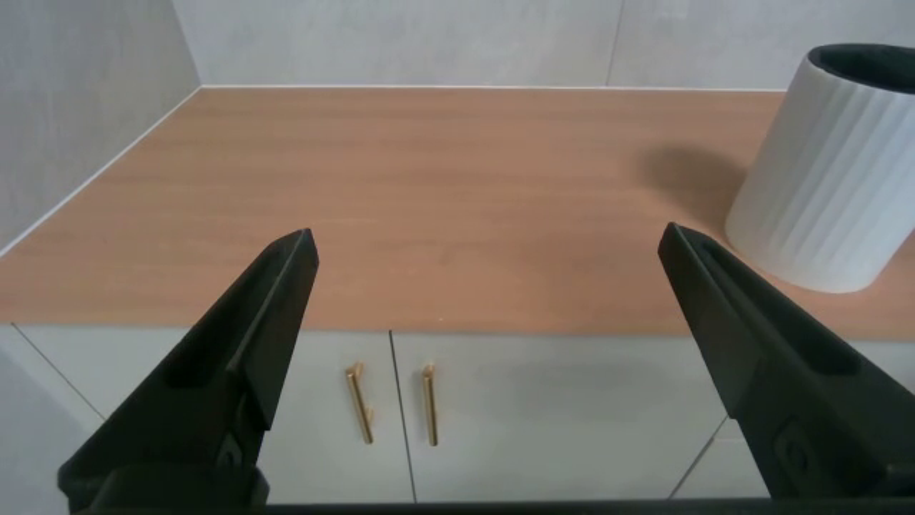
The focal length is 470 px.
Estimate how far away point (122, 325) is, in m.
0.467
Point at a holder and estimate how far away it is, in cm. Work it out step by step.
Pixel: (838, 163)
Endpoints: (792, 282), (904, 47)
Apparent span = √((904 - 792)² + (282 - 47)²) = 260 px
Real span ≈ 23.8 cm
Depth = focal length × real span / apparent span = 470 × 23.8 / 260 = 43.0 cm
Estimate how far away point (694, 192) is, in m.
0.610
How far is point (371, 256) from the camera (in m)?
0.505
